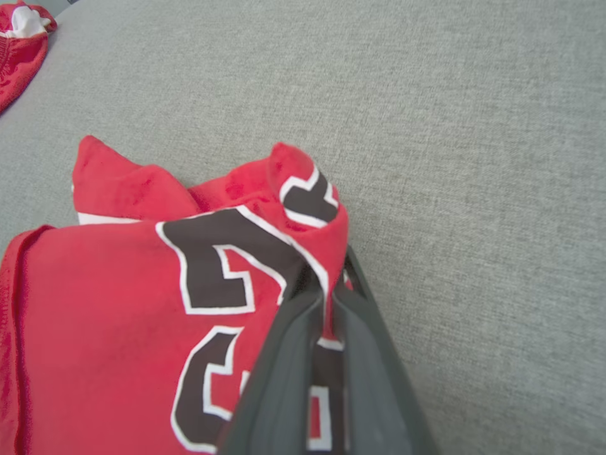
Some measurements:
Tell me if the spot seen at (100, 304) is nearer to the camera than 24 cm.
yes
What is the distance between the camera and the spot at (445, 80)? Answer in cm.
15.9 cm
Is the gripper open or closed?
The gripper looks closed, with its fingertips together.
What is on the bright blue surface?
The surface is grey; red cloth is on it
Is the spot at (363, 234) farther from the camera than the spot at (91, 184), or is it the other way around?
the spot at (91, 184)
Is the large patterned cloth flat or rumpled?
Rumpled, with raised folds
